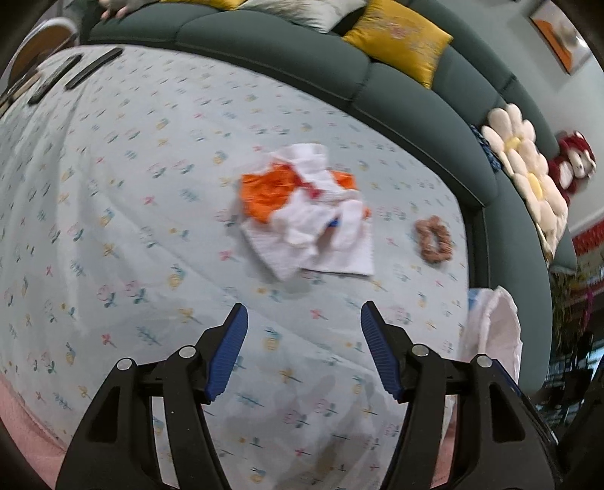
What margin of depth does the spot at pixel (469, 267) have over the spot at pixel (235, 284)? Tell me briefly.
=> About 556mm.
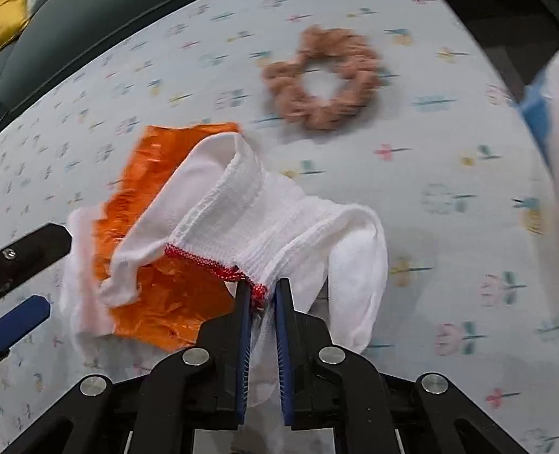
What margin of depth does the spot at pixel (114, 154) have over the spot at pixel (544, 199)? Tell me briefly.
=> About 110mm.
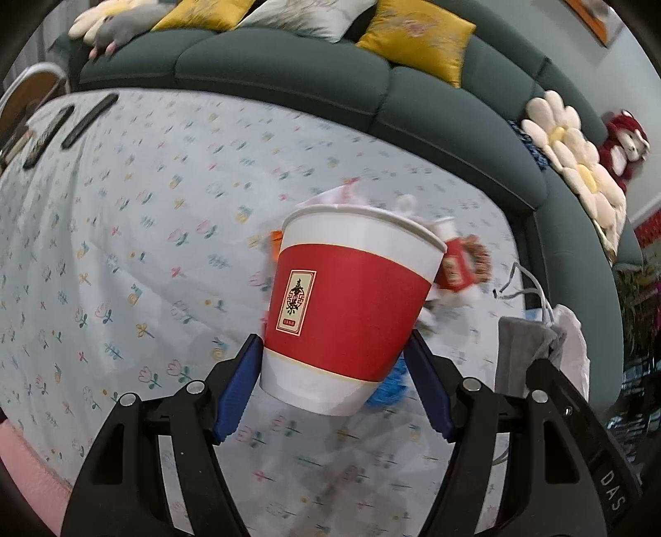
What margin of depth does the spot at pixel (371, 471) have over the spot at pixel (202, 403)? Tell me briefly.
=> About 105mm.
